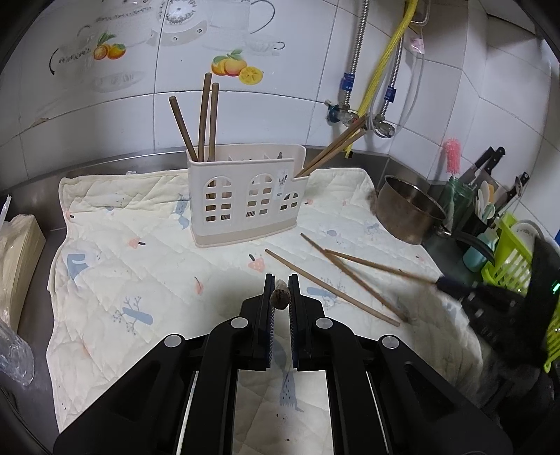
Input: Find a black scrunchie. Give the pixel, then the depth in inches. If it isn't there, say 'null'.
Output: null
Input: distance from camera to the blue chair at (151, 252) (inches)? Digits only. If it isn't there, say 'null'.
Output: null
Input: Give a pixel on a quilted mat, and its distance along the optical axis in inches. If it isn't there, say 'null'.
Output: (140, 280), 9.7 inches
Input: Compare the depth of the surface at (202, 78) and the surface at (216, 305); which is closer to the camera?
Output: surface at (216, 305)
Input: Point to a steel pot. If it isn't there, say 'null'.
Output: (410, 214)
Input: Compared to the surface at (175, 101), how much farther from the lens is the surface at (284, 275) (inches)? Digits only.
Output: 5.7
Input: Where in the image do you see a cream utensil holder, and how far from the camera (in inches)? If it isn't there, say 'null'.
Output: (245, 200), 12.1 inches
